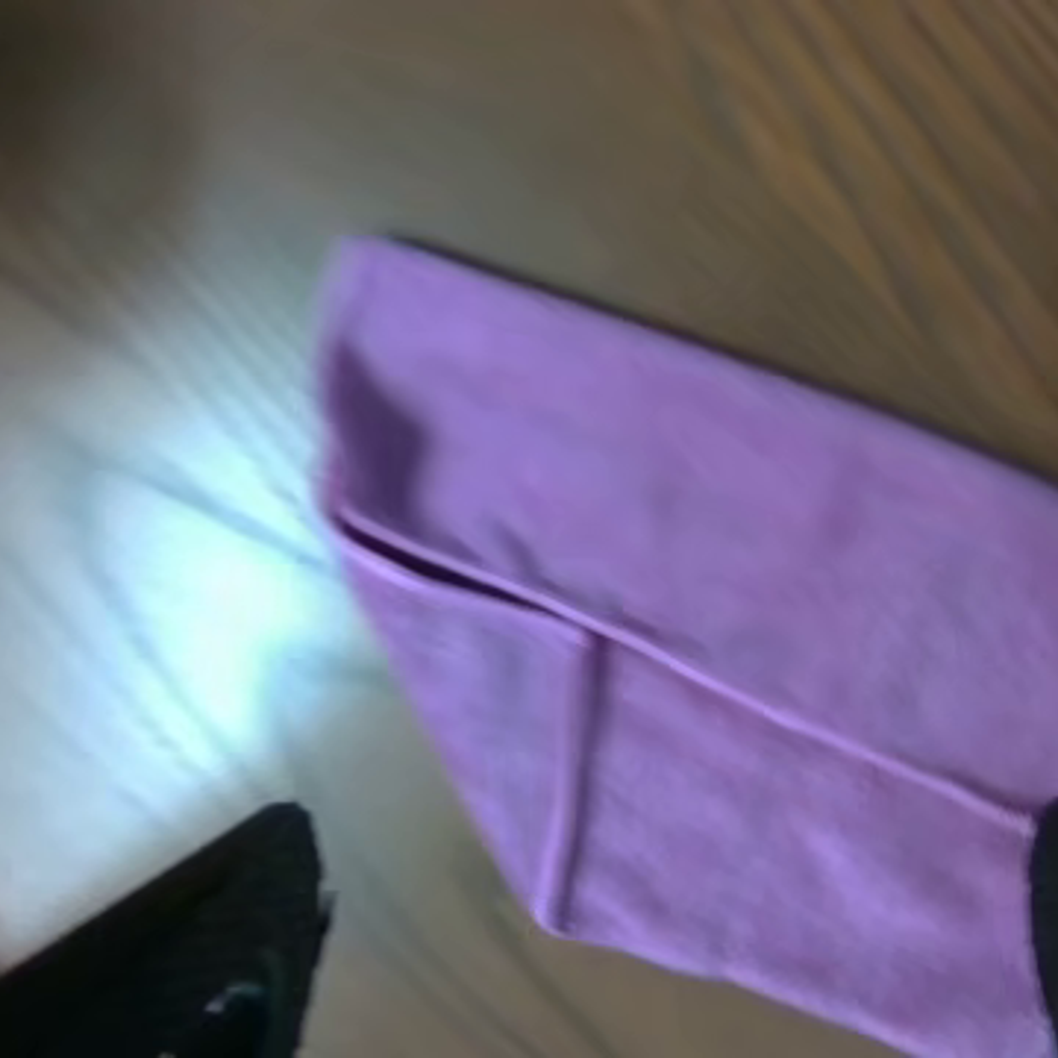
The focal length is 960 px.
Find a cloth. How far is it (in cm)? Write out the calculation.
Location: (777, 642)
Endpoints: (635, 950), (842, 400)
Span in pixels = sqrt((842 - 635)^2 + (950 - 400)^2) = 588 px
Physical span ≈ 19.6 cm
Distance from the camera = focal length * physical span / span in pixels = 960 * 19.6 / 588 = 32.0 cm
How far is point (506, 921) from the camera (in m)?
0.324
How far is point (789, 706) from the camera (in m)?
0.305
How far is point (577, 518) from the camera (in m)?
0.301
